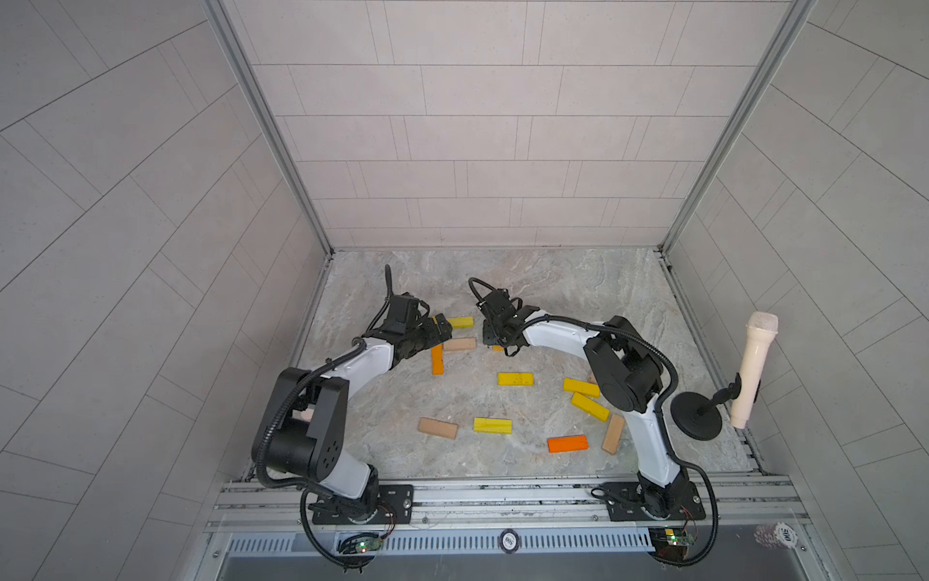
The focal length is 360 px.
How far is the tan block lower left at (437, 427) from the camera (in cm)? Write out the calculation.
Endpoints: (418, 422), (456, 432)
True size: about 9.4 cm
Size in pixels = sqrt((456 - 418)^2 + (432 - 422)^2) = 39 px
Distance from the camera = focal length * true size / size in pixels = 360 * 9.4 / 39 = 86.8 cm
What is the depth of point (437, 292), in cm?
110.8
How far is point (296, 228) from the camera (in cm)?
107.3
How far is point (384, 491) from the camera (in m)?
0.754
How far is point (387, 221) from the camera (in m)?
1.174
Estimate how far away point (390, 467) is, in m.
0.795
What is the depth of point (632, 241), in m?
1.262
